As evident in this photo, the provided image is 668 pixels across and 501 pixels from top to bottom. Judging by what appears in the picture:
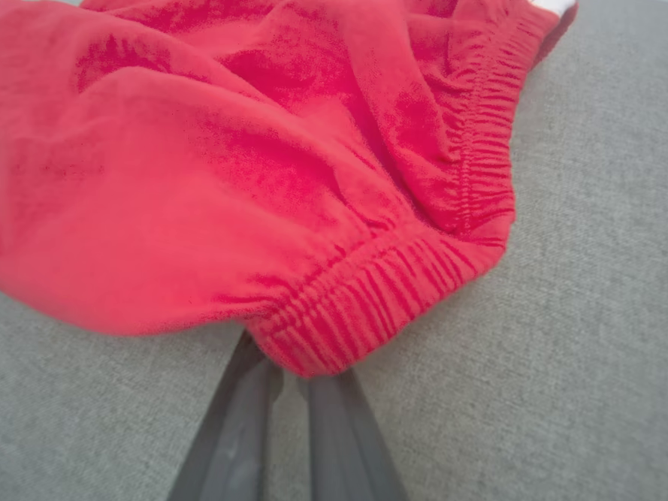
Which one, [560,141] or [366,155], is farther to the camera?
[560,141]

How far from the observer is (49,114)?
0.458ft

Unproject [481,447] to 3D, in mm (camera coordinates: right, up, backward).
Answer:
(38, -50, -91)

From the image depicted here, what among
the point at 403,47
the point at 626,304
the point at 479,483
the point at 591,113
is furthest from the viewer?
the point at 591,113

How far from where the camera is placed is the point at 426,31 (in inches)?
5.78

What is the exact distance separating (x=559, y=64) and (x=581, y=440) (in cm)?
17.0

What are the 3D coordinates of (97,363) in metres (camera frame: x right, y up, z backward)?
(-0.077, -0.036, -0.111)

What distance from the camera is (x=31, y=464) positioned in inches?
3.69

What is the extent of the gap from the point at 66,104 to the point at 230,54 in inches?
2.68

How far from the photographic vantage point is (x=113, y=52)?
143mm

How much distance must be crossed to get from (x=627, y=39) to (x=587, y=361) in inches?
7.39

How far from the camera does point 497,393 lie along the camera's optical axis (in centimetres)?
9.8

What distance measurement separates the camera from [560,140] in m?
0.151

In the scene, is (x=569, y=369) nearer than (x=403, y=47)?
Yes

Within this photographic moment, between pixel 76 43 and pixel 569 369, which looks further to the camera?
pixel 76 43

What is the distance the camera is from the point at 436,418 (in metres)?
0.096

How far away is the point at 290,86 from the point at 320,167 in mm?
47

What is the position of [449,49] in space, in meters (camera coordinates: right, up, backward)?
(0.042, 0.073, -0.143)

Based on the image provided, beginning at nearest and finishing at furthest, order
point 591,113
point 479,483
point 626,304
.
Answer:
point 479,483, point 626,304, point 591,113

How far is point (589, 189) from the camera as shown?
0.136 m

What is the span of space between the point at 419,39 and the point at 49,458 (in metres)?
0.189

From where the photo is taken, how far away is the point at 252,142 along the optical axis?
0.378 ft

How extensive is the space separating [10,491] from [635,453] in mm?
169
